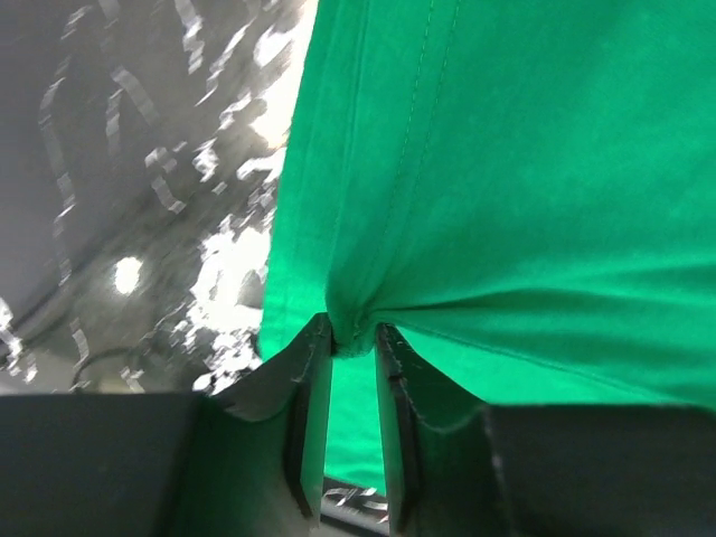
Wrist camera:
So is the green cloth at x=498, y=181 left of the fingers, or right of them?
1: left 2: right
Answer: 2
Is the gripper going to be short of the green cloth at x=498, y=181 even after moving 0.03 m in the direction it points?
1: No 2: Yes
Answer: 1
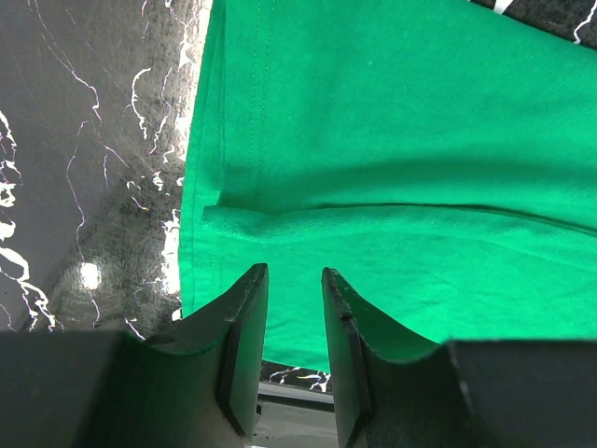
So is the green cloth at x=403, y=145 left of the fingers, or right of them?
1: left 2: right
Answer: 2
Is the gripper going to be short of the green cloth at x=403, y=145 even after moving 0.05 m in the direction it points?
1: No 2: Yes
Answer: 2
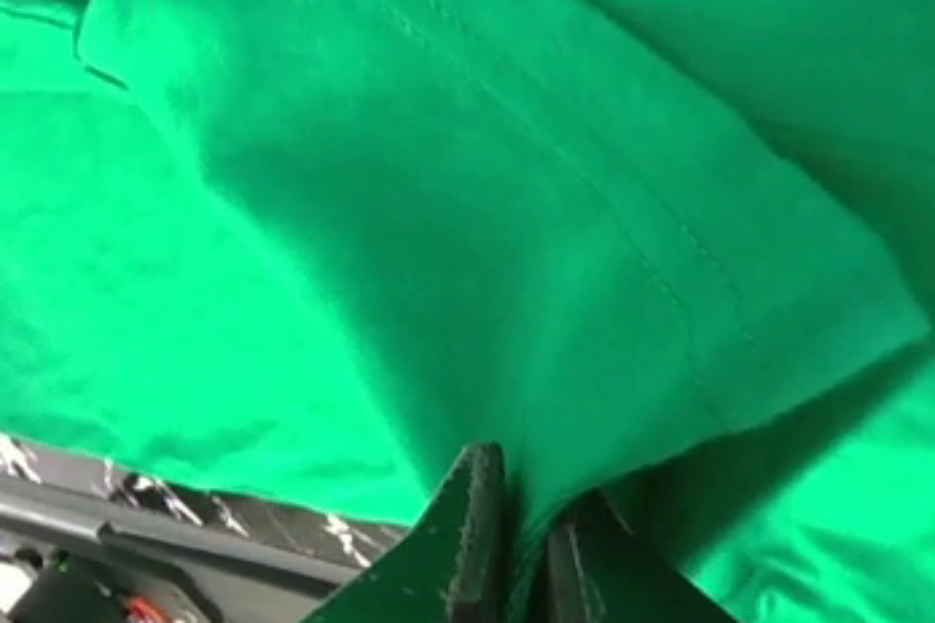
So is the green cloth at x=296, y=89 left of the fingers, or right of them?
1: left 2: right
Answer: 1
